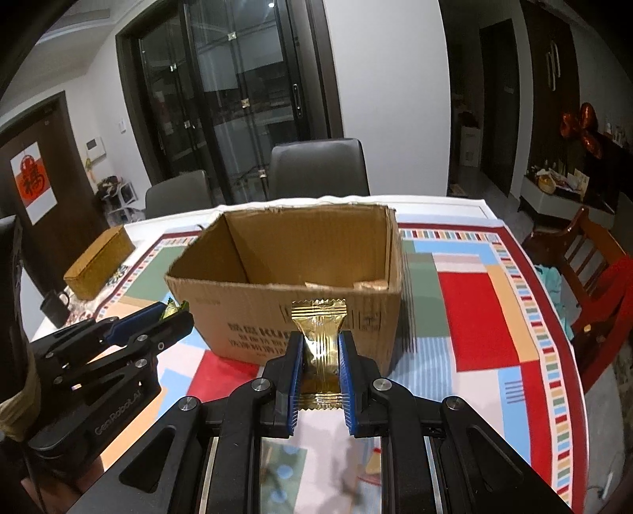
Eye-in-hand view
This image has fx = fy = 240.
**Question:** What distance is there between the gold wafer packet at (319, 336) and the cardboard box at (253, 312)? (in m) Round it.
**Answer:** Around 0.11 m.

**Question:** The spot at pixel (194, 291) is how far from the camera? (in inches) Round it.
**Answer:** Around 8 in.

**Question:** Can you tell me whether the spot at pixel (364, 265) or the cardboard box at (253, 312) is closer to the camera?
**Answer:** The cardboard box at (253, 312).

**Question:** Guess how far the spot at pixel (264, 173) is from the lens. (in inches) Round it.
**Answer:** Around 61 in.

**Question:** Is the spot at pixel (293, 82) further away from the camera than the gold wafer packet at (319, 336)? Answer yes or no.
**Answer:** Yes.

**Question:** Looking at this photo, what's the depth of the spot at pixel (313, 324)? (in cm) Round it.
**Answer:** Around 12 cm.

